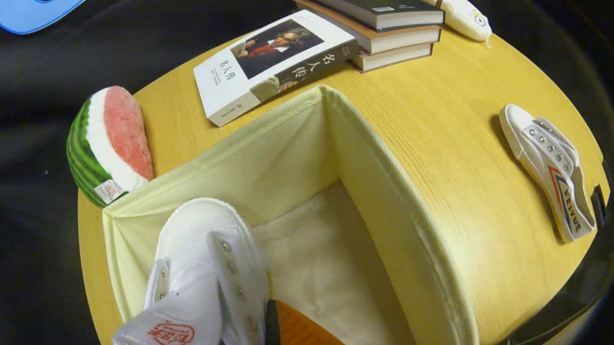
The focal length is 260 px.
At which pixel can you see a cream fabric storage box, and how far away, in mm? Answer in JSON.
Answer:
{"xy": [422, 239], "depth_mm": 122}

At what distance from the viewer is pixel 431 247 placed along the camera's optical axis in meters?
0.12

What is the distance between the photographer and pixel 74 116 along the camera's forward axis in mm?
466

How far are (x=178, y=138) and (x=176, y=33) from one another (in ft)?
1.19

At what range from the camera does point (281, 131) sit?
0.580 ft

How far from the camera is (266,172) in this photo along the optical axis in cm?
21.3

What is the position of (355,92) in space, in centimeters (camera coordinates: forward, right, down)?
(38.2, 8.0, -14.5)

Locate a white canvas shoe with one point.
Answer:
[200,279]

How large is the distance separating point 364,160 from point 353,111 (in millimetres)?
41

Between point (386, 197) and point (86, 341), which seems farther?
point (86, 341)

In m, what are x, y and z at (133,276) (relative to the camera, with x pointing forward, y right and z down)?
(0.153, -0.136, 0.093)

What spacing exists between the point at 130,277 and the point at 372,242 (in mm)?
251

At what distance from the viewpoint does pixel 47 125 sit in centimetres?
41.6

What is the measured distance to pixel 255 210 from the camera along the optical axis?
266mm

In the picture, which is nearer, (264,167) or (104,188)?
(264,167)

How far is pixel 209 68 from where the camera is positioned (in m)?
0.41

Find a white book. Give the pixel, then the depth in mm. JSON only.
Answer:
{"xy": [272, 65], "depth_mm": 356}

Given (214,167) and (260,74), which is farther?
(260,74)

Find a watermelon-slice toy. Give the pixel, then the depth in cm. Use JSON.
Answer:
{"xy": [110, 145], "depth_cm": 29.9}

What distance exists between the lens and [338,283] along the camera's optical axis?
0.27 m

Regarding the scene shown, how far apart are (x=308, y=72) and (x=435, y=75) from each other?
0.732 feet
